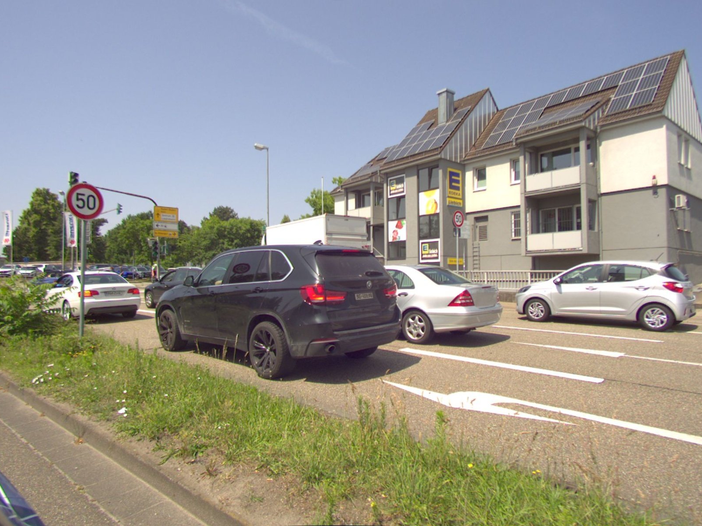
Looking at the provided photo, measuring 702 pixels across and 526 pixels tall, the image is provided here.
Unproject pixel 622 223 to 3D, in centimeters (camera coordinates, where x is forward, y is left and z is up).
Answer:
(2137, -1303, 186)

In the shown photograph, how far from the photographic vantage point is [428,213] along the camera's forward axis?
89.7 ft

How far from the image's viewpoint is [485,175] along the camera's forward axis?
88.0 feet

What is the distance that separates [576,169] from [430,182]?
34.3 ft

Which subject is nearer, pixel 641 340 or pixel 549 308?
pixel 641 340

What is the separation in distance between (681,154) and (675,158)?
149 centimetres

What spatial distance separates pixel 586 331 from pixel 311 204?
1510 inches

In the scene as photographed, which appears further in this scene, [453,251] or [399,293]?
[453,251]

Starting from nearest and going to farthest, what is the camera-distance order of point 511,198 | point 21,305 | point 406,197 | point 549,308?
1. point 21,305
2. point 549,308
3. point 511,198
4. point 406,197

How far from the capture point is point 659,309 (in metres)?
9.12

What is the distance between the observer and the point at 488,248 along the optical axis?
87.8ft

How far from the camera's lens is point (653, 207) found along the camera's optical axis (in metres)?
20.4

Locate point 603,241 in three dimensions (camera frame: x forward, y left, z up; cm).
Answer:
(2190, -1245, 102)

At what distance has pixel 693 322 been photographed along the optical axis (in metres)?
8.75

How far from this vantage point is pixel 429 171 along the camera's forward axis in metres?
29.8

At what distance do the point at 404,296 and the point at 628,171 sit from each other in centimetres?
2029

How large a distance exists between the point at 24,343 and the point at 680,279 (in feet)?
39.2

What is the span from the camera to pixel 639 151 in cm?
2073

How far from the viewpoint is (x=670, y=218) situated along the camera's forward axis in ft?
66.5

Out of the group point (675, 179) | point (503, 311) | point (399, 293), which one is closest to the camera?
point (399, 293)

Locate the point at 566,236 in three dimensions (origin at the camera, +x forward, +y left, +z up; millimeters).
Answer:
(21903, -10662, 1295)

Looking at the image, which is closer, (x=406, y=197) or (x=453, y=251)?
(x=453, y=251)

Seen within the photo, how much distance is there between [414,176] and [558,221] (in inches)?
350
